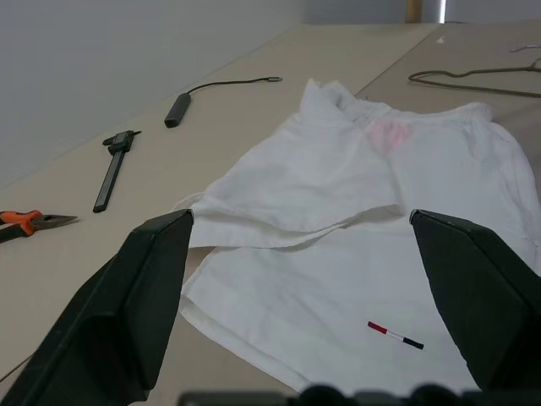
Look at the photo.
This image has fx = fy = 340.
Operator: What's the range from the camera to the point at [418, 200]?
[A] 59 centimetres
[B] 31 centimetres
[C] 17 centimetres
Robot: [B] 31 centimetres
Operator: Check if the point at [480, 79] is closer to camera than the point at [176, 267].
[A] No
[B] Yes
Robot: [A] No
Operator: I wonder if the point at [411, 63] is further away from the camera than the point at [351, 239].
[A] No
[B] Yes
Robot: [B] Yes
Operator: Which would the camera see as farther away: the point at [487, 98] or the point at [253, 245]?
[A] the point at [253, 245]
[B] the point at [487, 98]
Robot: [B] the point at [487, 98]
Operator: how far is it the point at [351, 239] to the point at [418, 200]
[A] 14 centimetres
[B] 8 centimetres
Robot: [B] 8 centimetres
